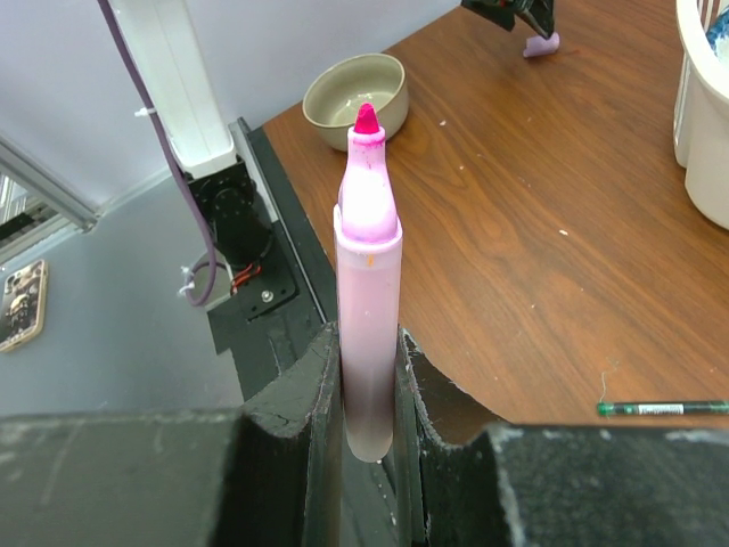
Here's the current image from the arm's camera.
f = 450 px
Point (x=234, y=160) appears at a camera distance of 17.6 inches.
Between point (x=270, y=313) and point (x=353, y=298), the greater distance from the camera belongs to point (x=270, y=313).
The depth of point (x=687, y=398) is 13.5 inches.
Along the camera's viewing axis, point (x=522, y=127) is 21.2 inches out.
Between point (x=82, y=452) and point (x=270, y=313), the distance is 19.4 inches.
The distance between the lens and point (x=82, y=452) is 1.3 inches.
Along the camera's viewing axis, point (x=698, y=76) is 11.8 inches out.
